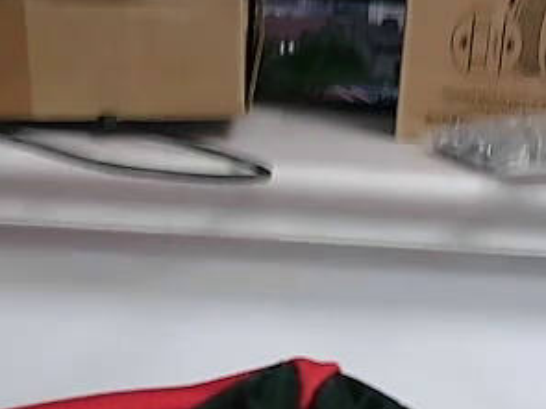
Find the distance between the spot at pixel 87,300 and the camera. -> 351 mm
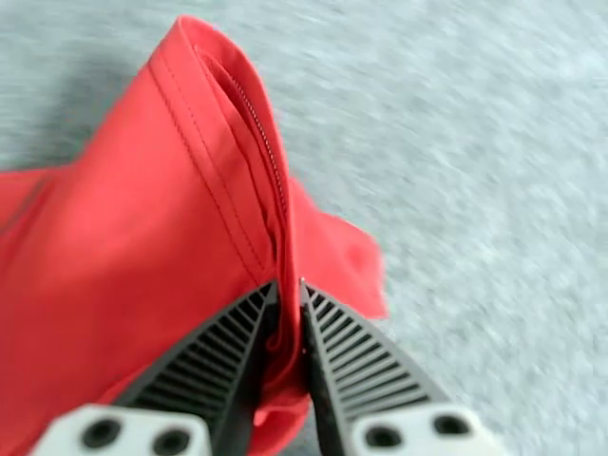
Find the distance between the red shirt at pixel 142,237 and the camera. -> 176 mm
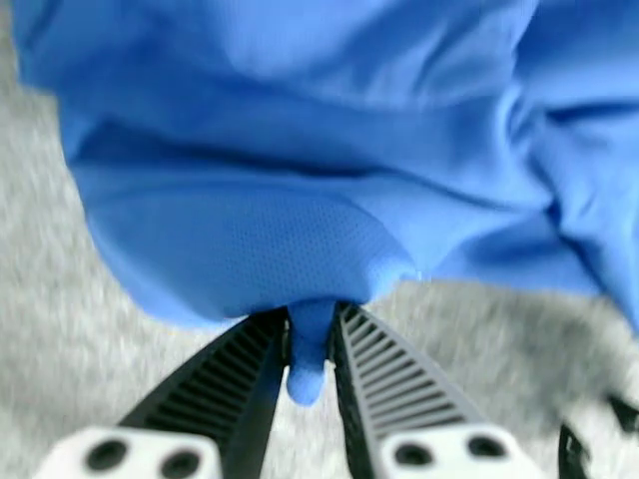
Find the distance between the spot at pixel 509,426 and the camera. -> 203 mm
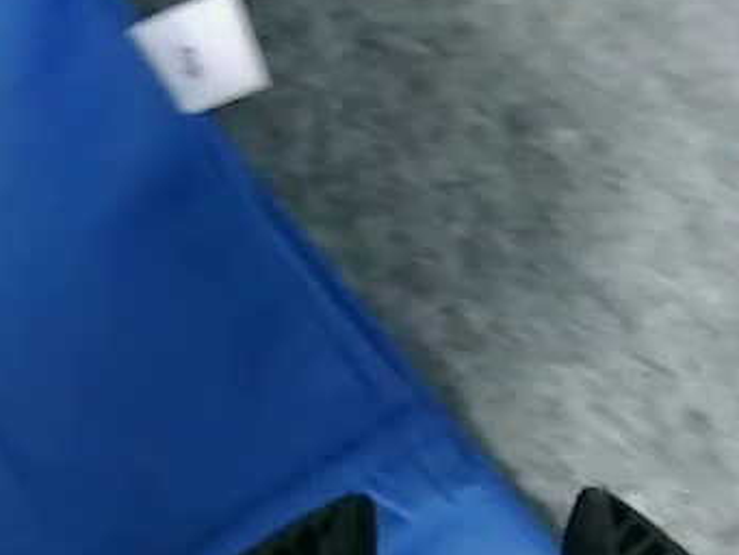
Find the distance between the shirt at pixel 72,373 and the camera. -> 160 mm
